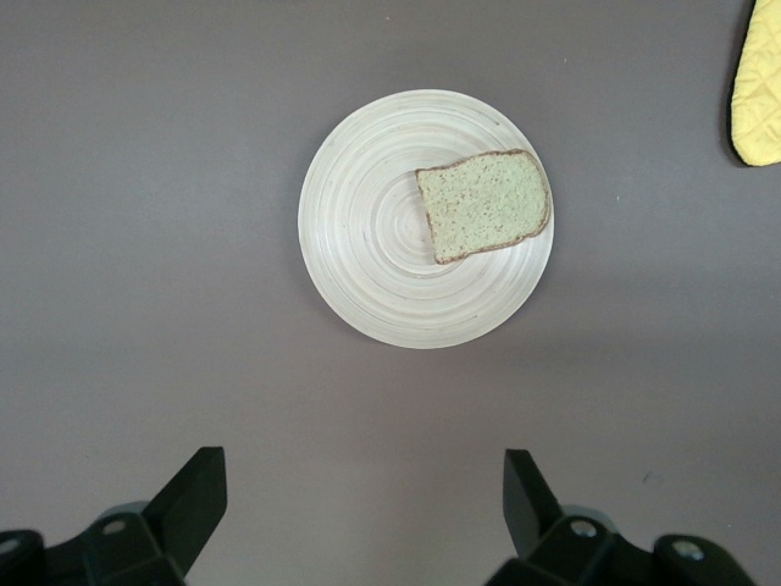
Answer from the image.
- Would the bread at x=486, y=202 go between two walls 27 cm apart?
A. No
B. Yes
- B
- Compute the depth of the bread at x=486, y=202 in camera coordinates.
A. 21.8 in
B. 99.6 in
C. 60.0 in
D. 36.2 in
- A
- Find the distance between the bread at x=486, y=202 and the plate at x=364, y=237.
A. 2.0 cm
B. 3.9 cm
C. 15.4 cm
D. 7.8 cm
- C
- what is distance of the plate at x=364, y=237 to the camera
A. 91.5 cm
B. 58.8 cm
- B
